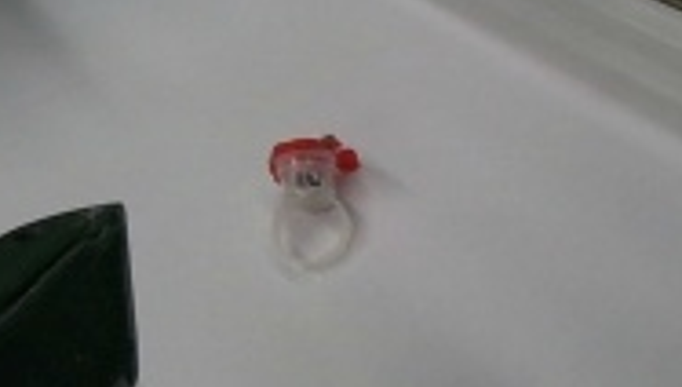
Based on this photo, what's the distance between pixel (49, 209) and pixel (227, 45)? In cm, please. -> That's roughly 8.0 centimetres.
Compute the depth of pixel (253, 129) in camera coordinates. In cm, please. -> I'd say 25.2 centimetres.
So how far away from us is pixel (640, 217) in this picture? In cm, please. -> Pixel (640, 217) sits about 18.7 centimetres away.
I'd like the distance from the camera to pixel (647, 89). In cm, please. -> Roughly 20.9 centimetres from the viewpoint.
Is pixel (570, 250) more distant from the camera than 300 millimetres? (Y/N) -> N
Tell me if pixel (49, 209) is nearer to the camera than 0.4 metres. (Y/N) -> Y
